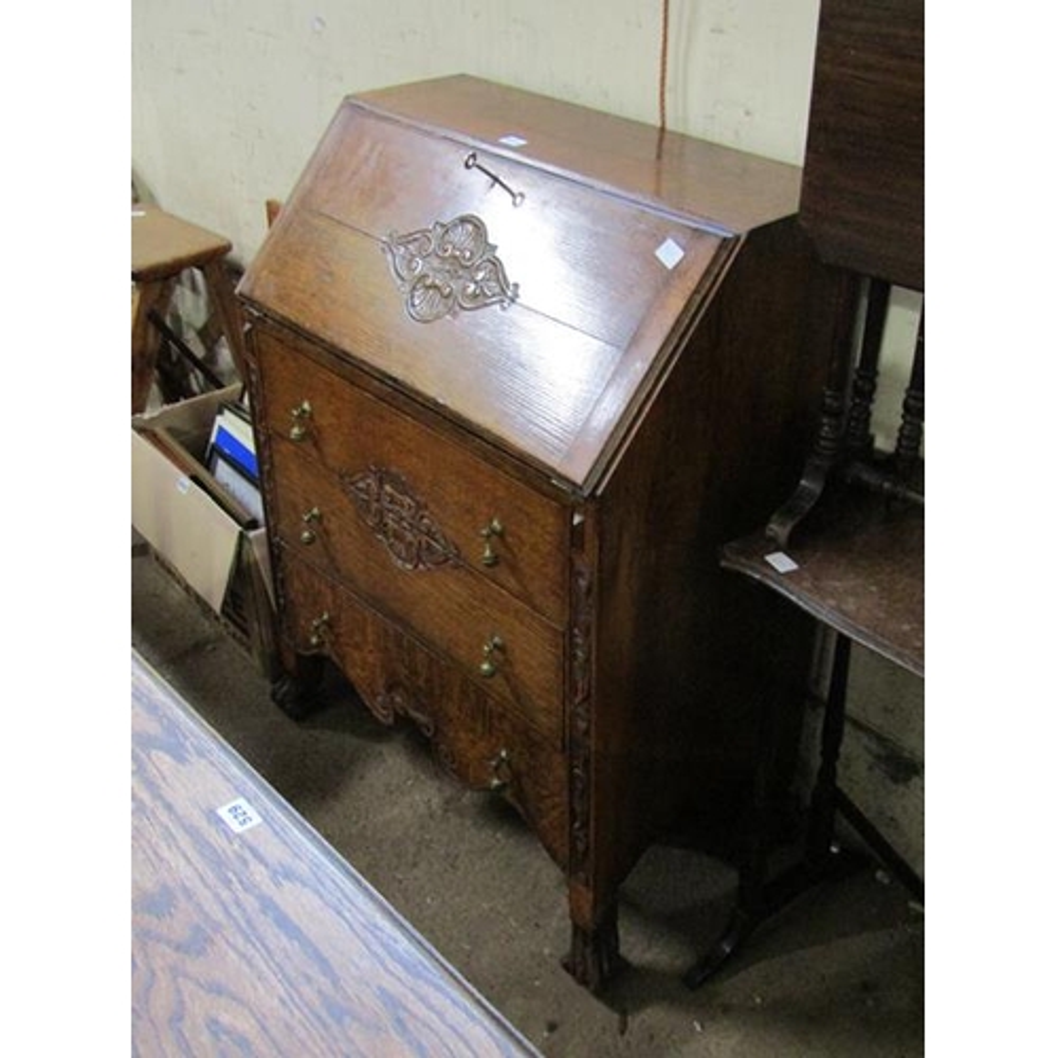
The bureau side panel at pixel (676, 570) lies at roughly 8.3 ft from the camera.
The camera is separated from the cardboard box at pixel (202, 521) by 11.1 ft.
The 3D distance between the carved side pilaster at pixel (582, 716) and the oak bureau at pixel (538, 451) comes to 1.3 ft.
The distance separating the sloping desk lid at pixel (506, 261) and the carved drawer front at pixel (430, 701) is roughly 2.4 ft.
